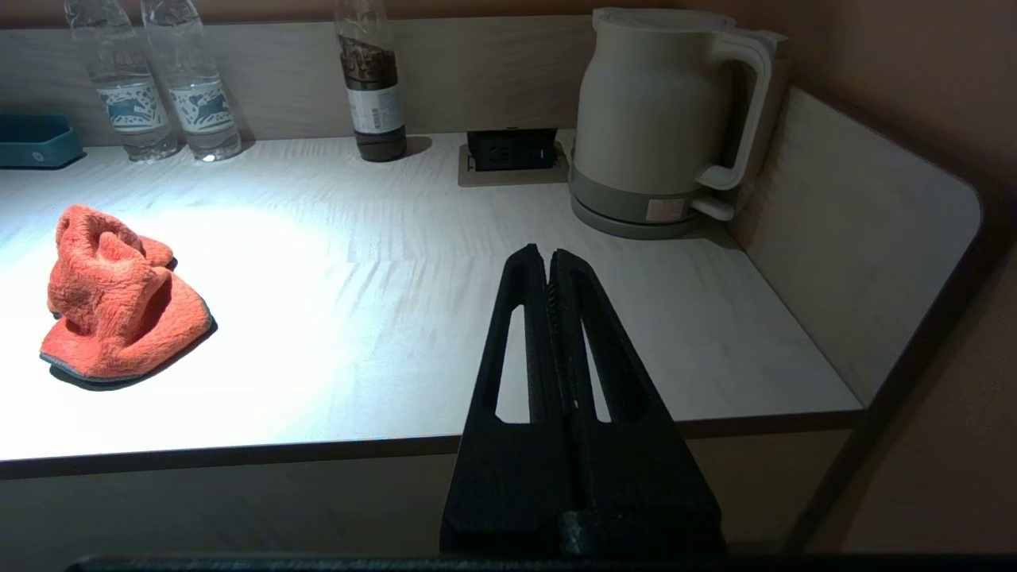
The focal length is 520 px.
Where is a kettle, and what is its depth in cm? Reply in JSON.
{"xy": [647, 173], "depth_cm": 46.2}
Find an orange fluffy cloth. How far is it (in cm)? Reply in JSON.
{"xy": [136, 316], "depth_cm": 37.0}
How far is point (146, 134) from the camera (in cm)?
65.9
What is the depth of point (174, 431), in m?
0.329
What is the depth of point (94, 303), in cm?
36.0
